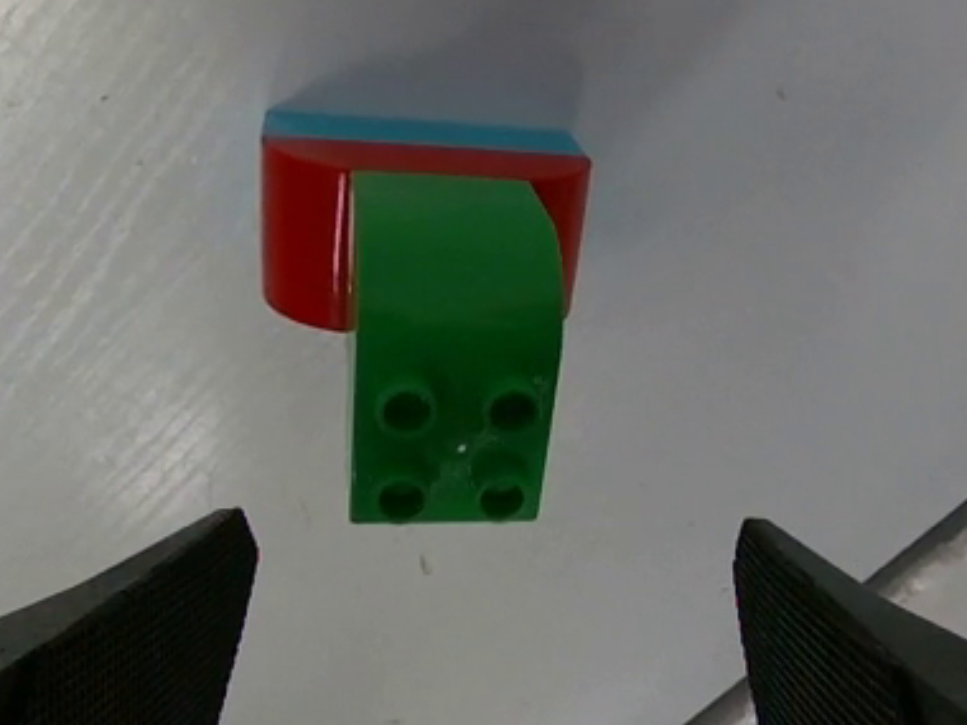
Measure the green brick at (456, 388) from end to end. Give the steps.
Actual size ≈ 5.6 cm
Endpoints: (455, 521), (458, 180)
Apparent size = √((458 − 455)² + (521 − 180)²) = 341 px
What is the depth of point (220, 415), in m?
0.229
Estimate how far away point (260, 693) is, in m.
0.274
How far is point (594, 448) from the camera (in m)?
0.251
